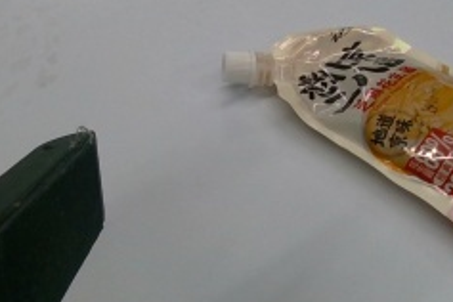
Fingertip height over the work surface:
2.8 inches.
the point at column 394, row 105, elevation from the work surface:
0.6 inches.
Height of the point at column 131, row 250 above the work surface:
0.0 inches.
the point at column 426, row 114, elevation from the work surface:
0.7 inches.
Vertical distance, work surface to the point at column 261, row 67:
0.7 inches.
